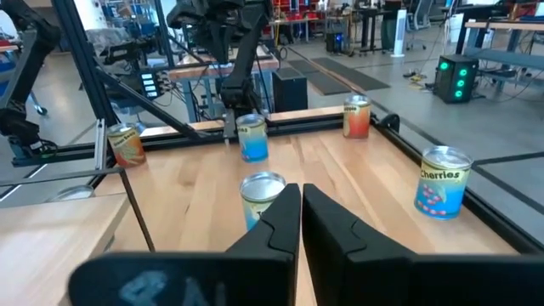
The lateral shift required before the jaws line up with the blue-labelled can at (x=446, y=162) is 25cm to the right.
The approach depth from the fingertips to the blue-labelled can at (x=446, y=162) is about 29cm.
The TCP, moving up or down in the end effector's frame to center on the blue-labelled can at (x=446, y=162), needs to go 10cm down.
